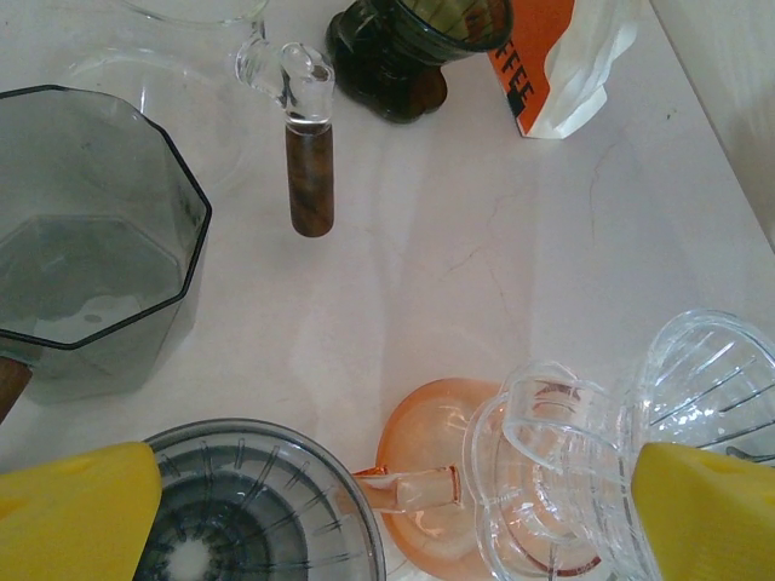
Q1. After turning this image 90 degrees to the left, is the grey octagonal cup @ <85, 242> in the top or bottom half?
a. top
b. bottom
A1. b. bottom

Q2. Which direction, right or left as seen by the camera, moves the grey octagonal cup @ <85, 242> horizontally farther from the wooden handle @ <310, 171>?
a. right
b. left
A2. b. left

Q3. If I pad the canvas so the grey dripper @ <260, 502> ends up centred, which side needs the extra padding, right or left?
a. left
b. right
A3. a. left

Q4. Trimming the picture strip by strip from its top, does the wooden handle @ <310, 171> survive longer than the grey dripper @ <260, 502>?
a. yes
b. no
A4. b. no

